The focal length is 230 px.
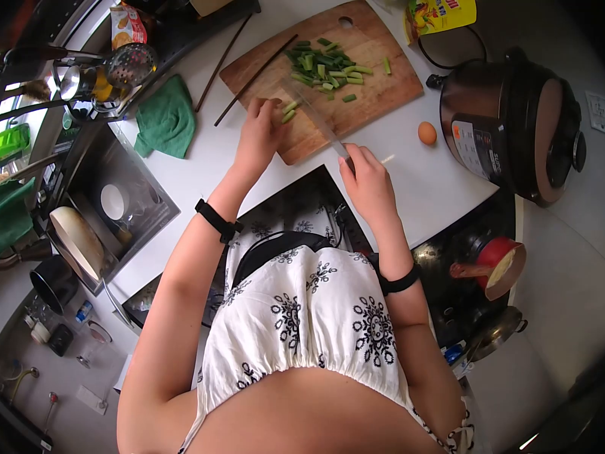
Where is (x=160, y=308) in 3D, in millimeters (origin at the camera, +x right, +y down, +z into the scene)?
(-182, 105, 244)

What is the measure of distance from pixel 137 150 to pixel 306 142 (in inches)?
15.63

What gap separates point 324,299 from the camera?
0.902ft

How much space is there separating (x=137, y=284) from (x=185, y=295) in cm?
50.9

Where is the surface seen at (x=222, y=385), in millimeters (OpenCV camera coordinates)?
(-73, 148, 171)

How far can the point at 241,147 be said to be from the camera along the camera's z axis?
37.0 cm

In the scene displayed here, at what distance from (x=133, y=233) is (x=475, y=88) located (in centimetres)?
119.0

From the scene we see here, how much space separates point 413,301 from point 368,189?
199mm

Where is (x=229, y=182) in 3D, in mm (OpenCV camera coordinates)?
(-117, -73, 357)

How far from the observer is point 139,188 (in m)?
0.678

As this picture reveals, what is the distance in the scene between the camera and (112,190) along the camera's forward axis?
1.958 feet

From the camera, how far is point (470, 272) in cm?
42.1

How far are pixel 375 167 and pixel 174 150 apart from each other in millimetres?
413

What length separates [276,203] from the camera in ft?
2.807

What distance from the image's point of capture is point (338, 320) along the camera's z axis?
0.799 feet

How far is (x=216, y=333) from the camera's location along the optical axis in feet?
0.750

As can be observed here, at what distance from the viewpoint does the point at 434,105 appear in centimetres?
39.7

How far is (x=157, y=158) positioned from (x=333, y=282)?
1.522 feet
